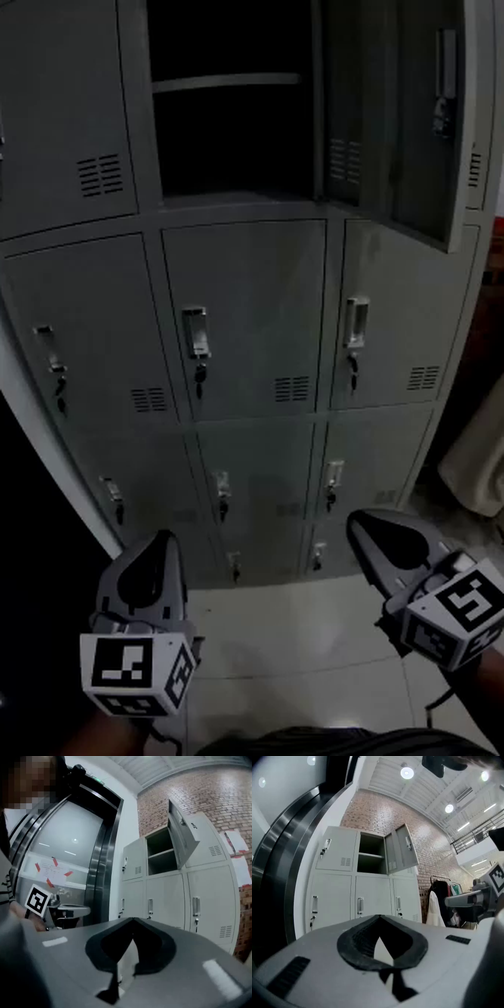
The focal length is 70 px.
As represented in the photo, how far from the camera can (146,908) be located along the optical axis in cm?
50.5

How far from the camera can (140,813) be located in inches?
58.17

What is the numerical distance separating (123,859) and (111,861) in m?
0.152

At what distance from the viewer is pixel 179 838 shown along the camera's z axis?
307mm

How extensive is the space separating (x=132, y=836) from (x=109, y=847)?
23.85 inches

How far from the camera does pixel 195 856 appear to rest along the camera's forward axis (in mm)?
316

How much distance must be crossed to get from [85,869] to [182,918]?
95.6 cm

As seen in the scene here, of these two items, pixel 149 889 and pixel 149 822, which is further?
pixel 149 822

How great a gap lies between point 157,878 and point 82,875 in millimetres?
744

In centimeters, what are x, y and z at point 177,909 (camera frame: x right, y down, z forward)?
(29.1, 15.8, 34.9)

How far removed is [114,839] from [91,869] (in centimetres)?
45.7

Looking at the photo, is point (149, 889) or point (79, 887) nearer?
point (149, 889)

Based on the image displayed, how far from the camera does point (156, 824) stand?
3.522 ft

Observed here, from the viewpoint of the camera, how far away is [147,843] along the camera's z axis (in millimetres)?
711

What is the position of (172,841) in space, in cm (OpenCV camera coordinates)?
(33.6, -30.3, 44.4)

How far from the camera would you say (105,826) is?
1015 mm

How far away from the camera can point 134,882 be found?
2.099ft

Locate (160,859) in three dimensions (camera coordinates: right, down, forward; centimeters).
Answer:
(31.1, -20.5, 61.2)

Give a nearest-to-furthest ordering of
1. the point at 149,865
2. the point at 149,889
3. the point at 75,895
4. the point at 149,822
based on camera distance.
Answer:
the point at 149,889 < the point at 149,865 < the point at 75,895 < the point at 149,822

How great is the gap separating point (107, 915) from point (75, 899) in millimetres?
360

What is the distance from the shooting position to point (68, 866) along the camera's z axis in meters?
0.668

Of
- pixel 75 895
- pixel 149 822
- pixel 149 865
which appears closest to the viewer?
pixel 149 865
